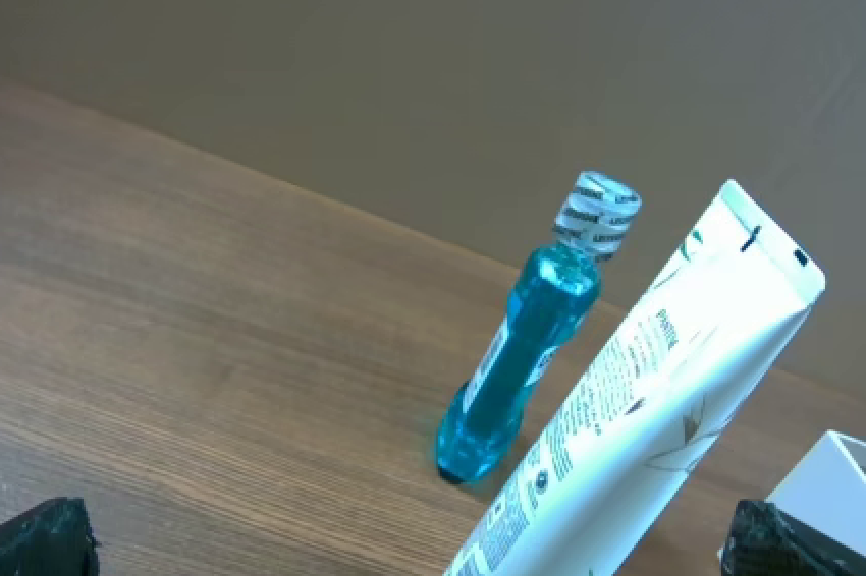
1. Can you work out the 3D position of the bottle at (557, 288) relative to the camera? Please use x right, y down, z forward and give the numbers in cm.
(6.7, -0.5, 30.3)
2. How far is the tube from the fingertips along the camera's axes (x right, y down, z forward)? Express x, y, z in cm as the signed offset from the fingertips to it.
(8.2, -2.8, 8.0)
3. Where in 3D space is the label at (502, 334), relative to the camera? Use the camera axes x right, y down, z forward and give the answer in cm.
(4.6, 1.8, 33.2)
